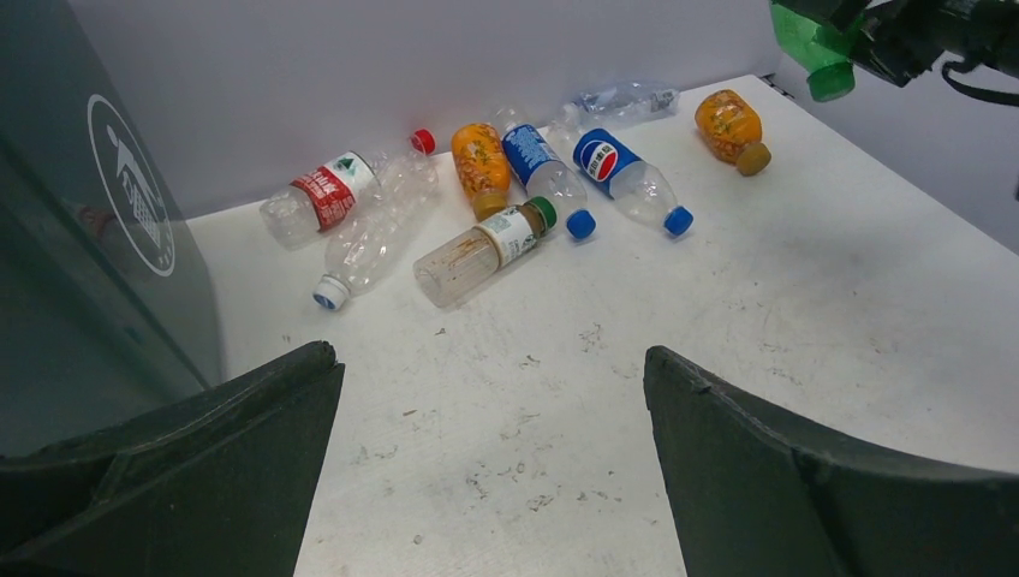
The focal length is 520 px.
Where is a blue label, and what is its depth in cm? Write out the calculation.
Position in the image: (603, 156)
Endpoints: (587, 177), (618, 140)
Apparent size = sqrt((618 - 587)^2 + (177 - 140)^2) = 48 px
Real size ≈ 5.7 cm
Depth = focal length * real size / apparent size = 520 * 5.7 / 48 = 61.8 cm
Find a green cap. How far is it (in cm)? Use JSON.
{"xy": [833, 83], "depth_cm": 40.2}
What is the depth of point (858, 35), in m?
0.377
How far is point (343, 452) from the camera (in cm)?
44.8
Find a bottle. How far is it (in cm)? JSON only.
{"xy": [465, 261], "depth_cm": 52.8}
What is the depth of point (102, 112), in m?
0.350
